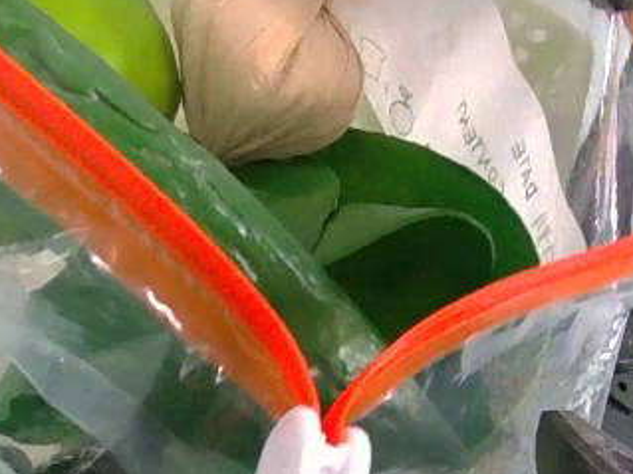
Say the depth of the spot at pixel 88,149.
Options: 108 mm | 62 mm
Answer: 108 mm
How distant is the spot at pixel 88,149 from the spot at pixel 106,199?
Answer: 7 mm
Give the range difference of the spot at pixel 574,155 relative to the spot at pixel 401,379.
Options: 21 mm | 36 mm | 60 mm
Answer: 60 mm
